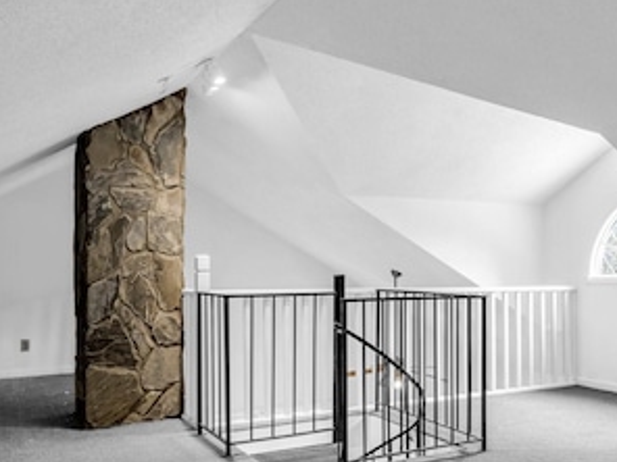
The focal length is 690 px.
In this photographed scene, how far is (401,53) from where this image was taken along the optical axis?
383 centimetres

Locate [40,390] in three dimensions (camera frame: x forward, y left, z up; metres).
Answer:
(7.04, 2.49, -1.55)

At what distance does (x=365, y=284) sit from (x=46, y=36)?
22.0 feet

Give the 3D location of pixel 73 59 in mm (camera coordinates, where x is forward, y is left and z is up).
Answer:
(2837, 853, 640)

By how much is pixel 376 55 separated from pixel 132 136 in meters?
2.28

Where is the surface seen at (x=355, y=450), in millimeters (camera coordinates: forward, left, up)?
(4944, -357, -1613)

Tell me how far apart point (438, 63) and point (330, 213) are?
3257 millimetres

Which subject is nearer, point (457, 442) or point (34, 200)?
point (457, 442)

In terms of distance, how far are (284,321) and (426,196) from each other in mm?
2032

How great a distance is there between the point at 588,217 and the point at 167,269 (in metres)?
3.97

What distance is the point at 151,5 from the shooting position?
103 inches

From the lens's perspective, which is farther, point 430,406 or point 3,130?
point 430,406

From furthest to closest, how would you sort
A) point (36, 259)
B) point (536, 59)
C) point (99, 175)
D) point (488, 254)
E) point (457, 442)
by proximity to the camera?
point (36, 259), point (488, 254), point (99, 175), point (457, 442), point (536, 59)

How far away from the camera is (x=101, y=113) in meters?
4.78

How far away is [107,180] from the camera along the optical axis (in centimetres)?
540

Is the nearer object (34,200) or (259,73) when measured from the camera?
(259,73)

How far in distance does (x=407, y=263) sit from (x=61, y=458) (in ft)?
12.3

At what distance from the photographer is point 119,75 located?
12.1 ft

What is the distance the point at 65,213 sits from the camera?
27.0 feet

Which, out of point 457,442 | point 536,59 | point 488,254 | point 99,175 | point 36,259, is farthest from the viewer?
point 36,259

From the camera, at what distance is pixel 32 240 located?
8.16 m

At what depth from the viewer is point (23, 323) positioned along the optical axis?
8.06 meters

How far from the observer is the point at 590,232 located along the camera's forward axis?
21.1ft
